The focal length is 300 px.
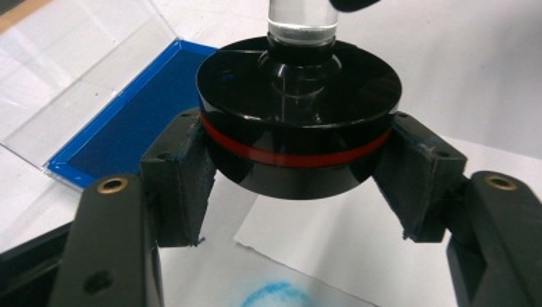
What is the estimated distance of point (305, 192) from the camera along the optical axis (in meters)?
0.071

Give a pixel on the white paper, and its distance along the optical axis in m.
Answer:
(343,247), 0.148 m

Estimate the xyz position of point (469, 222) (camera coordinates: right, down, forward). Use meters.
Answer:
(0.042, 0.015, 0.062)

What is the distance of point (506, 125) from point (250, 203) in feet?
0.518

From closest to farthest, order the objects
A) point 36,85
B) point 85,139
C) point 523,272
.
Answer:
1. point 523,272
2. point 85,139
3. point 36,85

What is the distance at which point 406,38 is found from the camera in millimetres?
233

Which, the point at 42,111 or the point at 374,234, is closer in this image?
the point at 374,234

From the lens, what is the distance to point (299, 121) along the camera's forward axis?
62mm

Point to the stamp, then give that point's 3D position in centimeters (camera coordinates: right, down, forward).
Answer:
(298, 132), at (0.6, -0.4, 6.1)

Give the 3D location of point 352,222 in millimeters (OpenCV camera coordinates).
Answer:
(42, 36, 155)

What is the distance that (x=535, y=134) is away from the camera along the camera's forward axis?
0.169m

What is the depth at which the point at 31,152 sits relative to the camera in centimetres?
21.6

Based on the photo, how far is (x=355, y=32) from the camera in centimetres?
24.5

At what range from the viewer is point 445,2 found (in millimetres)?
254

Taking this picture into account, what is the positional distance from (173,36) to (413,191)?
10.48 inches

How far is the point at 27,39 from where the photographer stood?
0.311 meters

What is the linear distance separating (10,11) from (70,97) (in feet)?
0.883

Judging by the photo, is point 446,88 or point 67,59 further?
point 67,59

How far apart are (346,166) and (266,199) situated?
10.5cm
